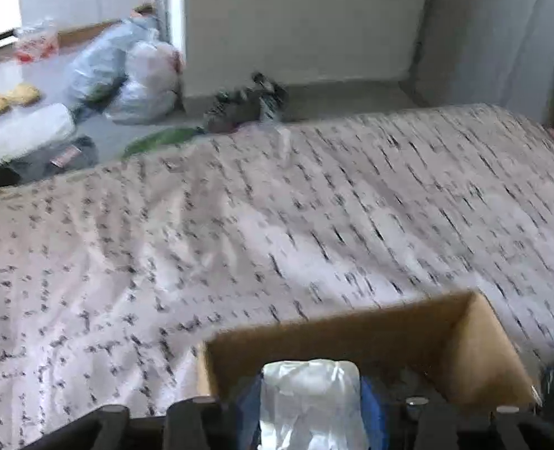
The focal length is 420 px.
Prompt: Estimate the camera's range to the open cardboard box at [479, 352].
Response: 211 mm.

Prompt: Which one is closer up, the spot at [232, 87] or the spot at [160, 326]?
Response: The spot at [160, 326].

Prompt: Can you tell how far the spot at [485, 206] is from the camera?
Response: 441 mm.

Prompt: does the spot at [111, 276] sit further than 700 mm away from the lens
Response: No.

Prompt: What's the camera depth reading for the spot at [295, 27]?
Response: 1379 mm.

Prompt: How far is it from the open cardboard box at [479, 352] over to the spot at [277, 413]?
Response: 140 mm.

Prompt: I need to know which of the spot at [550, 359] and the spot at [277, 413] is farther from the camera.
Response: The spot at [550, 359].

